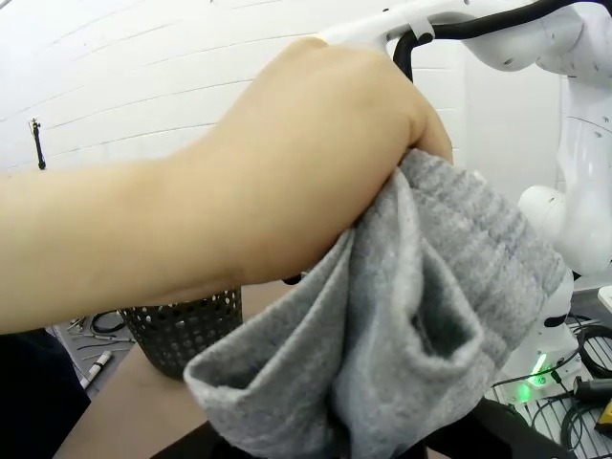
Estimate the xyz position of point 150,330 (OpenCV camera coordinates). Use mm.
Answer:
(-237, 148, 479)

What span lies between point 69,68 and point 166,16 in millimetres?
712

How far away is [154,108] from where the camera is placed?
1600 mm

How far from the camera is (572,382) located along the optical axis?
0.519 meters

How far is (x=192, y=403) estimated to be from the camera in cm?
48.1

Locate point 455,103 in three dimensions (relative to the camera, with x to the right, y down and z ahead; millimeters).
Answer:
(707, -613, 1444)

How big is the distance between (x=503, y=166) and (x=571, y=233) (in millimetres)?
1255

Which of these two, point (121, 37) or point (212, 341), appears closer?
point (212, 341)

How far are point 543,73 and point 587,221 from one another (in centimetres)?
137.4

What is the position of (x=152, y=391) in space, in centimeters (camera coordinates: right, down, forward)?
(-25.7, 26.5, 50.0)

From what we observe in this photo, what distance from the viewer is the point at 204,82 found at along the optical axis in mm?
1537

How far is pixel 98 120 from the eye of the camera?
1644 mm

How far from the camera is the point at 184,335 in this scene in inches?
19.62

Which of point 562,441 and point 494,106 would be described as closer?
point 562,441

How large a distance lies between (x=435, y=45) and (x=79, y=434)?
1.796 m

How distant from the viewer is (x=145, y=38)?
4.790 feet

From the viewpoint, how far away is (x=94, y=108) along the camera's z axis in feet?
5.316

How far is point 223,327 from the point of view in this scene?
21.48 inches

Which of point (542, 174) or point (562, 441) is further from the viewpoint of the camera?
point (542, 174)

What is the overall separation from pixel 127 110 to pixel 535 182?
7.224 ft

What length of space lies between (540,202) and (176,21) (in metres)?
1.725
